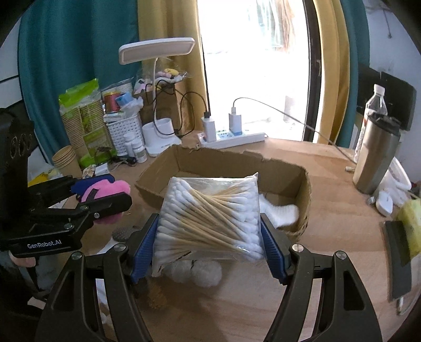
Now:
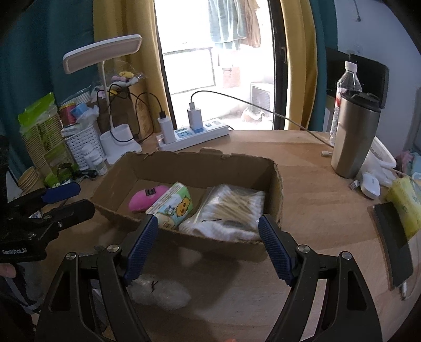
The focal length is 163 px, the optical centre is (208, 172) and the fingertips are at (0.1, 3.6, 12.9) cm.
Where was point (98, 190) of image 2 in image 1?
[144, 174]
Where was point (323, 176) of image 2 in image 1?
[344, 189]
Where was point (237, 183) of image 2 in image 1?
[271, 184]
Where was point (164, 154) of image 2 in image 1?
[209, 151]
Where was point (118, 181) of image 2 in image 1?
[162, 169]
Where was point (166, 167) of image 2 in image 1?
[209, 163]
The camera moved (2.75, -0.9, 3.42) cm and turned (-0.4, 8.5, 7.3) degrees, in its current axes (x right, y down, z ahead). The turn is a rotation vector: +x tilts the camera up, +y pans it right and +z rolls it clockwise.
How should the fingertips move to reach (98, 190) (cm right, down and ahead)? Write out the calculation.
In image 1: (144, 174)
Lens distortion: too large to triangulate
Depth by eye ≈ 21.8 cm
Right of the camera ≈ -17.7 cm
Down from the camera ≈ 3.0 cm
Offset = (right, down, depth) - fingertips = (-17.7, 3.0, 21.8) - (0.1, 3.6, 12.9) = (-17.8, -0.6, 8.9) cm
Would closing now pinch that exact spot? no
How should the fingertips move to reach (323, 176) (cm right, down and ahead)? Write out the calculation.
In image 1: (344, 189)
Lens distortion: too large to triangulate
Depth by eye ≈ 26.1 cm
Right of the camera ≈ 22.7 cm
Down from the camera ≈ 0.9 cm
Offset = (right, down, depth) - fingertips = (22.7, 0.9, 26.1) - (0.1, 3.6, 12.9) = (22.6, -2.7, 13.2) cm
Would closing now pinch that exact spot? no
